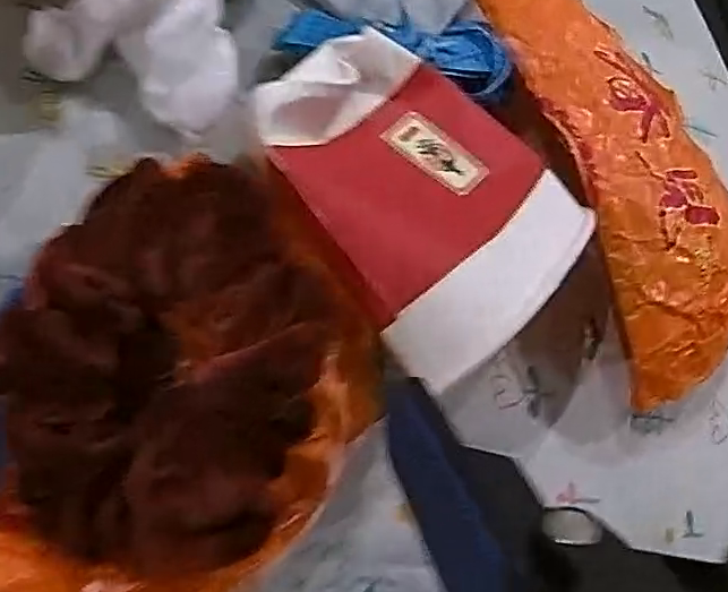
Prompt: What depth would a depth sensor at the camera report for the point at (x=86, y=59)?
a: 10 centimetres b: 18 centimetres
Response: b

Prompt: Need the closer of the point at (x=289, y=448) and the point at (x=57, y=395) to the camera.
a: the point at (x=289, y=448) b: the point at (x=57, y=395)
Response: b

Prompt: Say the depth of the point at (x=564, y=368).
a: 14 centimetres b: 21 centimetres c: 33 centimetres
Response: b

